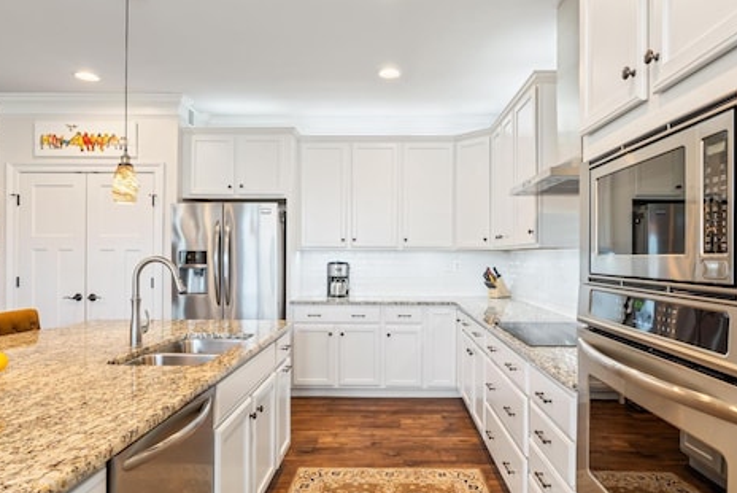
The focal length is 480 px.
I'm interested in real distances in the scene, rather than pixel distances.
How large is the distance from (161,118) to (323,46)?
73.0 inches

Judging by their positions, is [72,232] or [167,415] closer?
[167,415]

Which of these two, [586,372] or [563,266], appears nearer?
[586,372]

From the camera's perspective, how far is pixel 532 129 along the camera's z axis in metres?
2.88

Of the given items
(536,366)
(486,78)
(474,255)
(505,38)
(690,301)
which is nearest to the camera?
(690,301)

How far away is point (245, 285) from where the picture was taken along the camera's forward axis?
13.6ft

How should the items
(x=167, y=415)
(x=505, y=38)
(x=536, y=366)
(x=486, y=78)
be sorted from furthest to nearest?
(x=486, y=78) → (x=505, y=38) → (x=536, y=366) → (x=167, y=415)

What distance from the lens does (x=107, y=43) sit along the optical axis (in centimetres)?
322

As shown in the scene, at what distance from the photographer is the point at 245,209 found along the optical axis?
4165mm

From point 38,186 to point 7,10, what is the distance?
192 centimetres

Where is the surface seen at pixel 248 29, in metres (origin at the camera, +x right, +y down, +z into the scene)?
(-0.74, -1.34, 3.01)

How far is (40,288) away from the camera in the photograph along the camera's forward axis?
170 inches

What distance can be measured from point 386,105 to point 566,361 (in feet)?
10.7

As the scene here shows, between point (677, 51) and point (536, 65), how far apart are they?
2741 millimetres

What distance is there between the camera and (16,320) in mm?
2792

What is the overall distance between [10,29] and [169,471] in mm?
3079

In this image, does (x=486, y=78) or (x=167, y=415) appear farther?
(x=486, y=78)

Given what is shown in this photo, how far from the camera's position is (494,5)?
2.66 metres

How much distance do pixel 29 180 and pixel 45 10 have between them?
6.78 ft

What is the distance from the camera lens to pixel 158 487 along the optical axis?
1289mm

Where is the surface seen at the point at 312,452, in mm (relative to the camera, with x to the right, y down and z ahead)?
(-362, 1343, 3149)

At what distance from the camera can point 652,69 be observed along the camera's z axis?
1.08 m

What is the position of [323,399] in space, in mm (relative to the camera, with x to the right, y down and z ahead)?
(-394, 1360, 4278)
